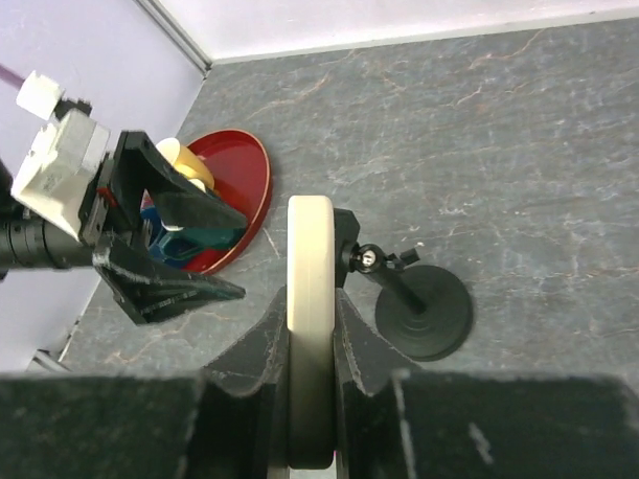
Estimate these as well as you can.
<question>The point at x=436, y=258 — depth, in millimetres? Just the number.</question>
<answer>498</answer>
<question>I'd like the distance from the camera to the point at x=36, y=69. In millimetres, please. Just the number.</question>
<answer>715</answer>
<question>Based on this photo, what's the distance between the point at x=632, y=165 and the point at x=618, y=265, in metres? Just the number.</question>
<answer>0.12</answer>
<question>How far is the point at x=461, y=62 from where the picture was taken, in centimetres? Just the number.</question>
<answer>61</answer>
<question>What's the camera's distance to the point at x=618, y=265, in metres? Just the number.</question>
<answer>0.41</answer>
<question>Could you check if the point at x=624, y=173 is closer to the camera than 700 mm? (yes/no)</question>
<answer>Yes</answer>
